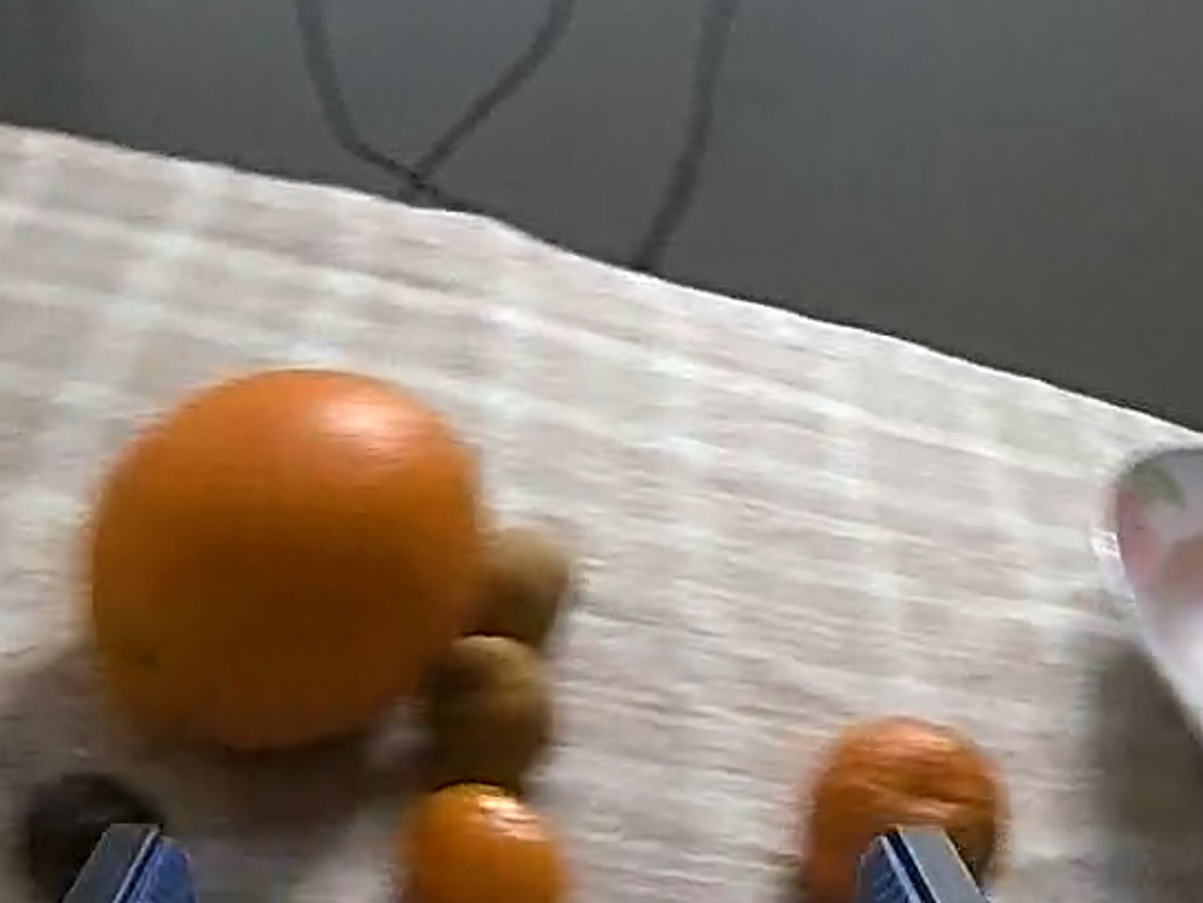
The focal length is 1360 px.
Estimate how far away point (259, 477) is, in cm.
21.5
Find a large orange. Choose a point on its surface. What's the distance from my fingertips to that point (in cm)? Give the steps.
Where the fingertips would meet: at (524, 853), depth: about 13.1 cm
Large orange: at (288, 539), depth: about 21.3 cm
Forward = object depth - fingertip depth = 21.3 - 13.1 = 8.2 cm
Right of the fingertips: about -3.8 cm
Down from the fingertips: about -2.8 cm
Distance = sqrt(forward^2 + right^2 + down^2) = sqrt(8.2^2 + (-3.8)^2 + (-2.8)^2) = 9.5 cm
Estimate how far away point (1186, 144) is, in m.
0.677
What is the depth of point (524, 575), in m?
0.268
